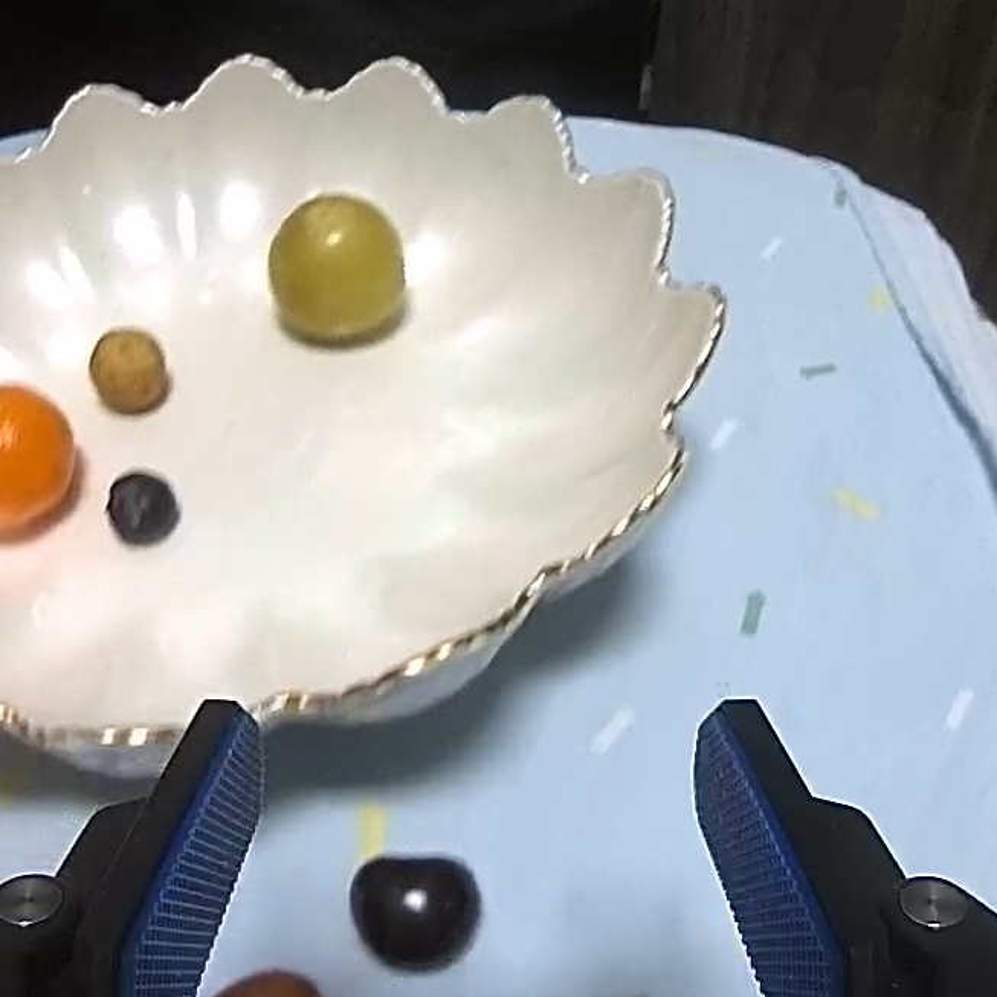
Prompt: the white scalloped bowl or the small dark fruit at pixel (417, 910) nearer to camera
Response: the small dark fruit

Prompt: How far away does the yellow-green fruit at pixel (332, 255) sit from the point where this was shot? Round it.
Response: about 29 centimeters

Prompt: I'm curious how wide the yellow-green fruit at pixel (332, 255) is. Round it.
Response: about 4 centimeters

